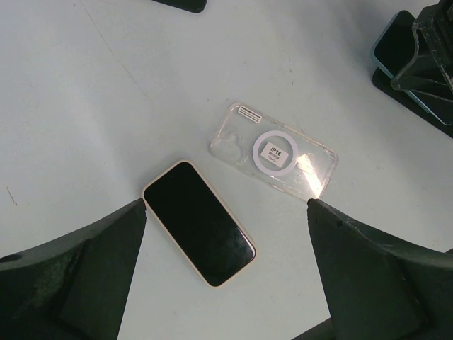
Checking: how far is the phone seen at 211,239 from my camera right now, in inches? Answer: 12.9 in.
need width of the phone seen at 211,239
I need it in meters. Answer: 0.072 m.
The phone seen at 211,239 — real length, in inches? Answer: 5.8 in.
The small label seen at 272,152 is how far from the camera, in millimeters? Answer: 340 mm.
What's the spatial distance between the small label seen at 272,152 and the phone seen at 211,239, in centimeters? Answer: 12.8 cm.
